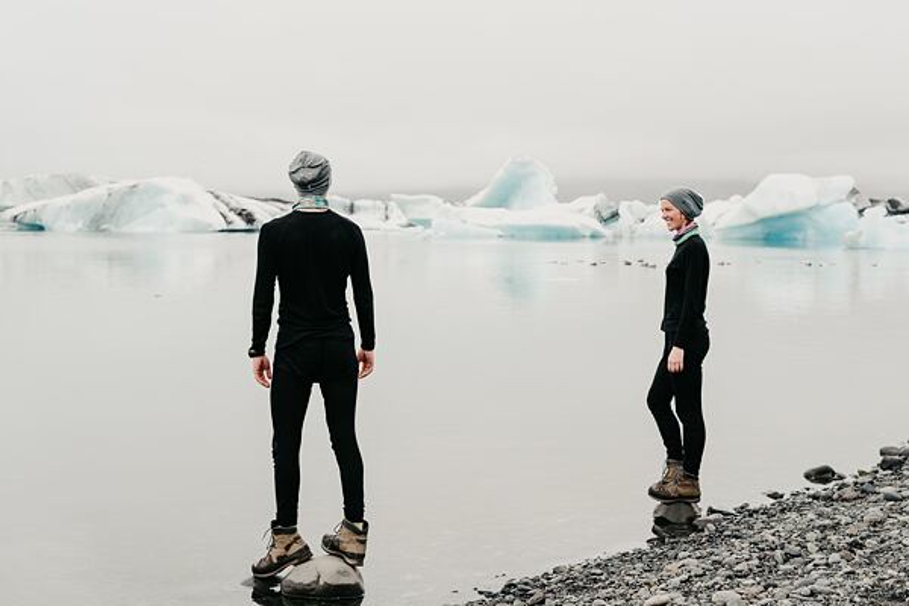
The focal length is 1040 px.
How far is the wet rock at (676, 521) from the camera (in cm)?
686.1
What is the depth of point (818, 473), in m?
8.203
